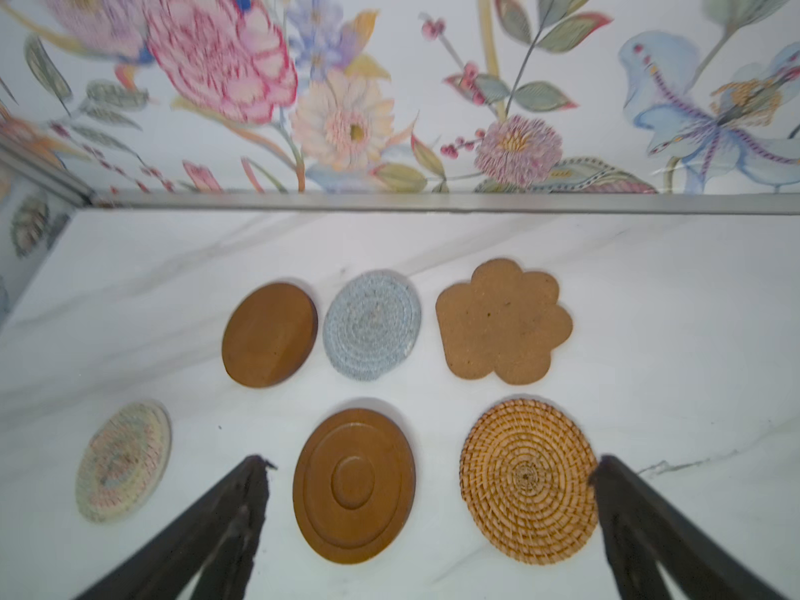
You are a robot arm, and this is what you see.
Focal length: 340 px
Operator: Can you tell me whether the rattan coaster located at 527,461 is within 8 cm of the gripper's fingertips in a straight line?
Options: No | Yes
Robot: No
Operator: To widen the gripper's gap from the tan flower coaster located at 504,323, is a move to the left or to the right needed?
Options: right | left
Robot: left
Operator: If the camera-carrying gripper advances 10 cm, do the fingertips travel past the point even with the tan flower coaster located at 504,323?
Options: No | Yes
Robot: No
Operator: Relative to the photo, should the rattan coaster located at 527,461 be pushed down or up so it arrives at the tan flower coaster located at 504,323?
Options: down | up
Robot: up
